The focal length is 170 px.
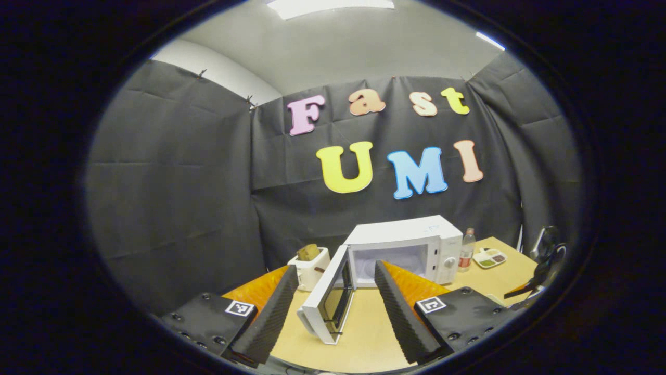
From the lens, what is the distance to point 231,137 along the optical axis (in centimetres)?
91.1

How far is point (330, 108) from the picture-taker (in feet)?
3.535

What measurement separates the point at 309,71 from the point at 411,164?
7.477ft

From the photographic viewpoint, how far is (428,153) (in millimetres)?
905

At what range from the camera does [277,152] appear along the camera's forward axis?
1087 millimetres

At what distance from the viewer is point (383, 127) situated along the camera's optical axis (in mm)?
985

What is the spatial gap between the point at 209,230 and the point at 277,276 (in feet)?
2.816

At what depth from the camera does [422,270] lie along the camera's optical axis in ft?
1.755

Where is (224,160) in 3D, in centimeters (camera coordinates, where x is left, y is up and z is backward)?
(66.3, 21.2, -85.2)

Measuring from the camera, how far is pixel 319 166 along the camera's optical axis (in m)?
1.032

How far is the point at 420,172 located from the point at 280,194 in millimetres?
902

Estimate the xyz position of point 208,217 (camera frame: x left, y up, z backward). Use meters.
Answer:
(0.667, -0.164, -0.702)

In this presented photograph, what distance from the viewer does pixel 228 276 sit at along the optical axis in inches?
27.59

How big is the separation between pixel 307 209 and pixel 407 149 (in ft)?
2.488

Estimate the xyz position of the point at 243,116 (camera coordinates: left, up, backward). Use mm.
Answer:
(678, 644, -1024)

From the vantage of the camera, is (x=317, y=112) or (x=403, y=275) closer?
(x=403, y=275)

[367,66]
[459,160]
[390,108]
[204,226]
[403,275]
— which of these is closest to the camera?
[403,275]

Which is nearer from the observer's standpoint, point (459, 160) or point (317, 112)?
point (459, 160)

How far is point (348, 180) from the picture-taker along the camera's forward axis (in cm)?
99.6

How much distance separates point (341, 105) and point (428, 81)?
32.13 inches

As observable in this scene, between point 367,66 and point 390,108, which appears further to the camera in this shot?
point 367,66

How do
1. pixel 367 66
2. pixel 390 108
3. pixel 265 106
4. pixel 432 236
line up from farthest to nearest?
pixel 367 66 > pixel 265 106 > pixel 390 108 > pixel 432 236

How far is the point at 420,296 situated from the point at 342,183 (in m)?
0.934
